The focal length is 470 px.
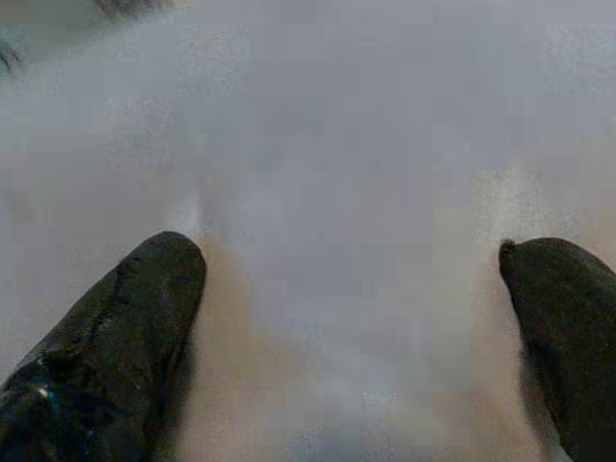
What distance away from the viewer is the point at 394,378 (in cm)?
9.0

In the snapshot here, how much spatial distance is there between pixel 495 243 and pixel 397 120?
3.7cm

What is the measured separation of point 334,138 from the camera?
11.3 centimetres

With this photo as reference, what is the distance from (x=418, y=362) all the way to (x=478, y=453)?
19 millimetres

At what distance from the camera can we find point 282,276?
10.5cm

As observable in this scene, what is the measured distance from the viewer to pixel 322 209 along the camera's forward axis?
109 mm

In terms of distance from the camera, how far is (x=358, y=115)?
0.375ft

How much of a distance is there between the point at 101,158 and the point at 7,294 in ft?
0.115

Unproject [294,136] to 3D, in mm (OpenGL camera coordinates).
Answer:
(-3, 23, -114)

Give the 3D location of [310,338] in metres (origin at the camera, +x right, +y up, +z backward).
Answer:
(0.001, -0.023, -0.099)

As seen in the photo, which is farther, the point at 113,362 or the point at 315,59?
the point at 315,59

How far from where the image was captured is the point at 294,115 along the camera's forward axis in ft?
0.374

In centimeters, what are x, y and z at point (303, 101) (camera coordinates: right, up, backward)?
(-0.1, 3.2, -11.4)

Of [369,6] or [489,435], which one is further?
[369,6]

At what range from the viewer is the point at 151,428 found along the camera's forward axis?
2.87 inches

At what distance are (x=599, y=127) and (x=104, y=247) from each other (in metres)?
0.122

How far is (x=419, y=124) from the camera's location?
0.364 ft

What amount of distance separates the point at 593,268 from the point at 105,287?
82mm

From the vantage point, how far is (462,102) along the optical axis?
0.114 metres

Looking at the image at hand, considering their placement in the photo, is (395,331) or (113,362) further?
(395,331)

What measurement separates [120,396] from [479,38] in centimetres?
11.5
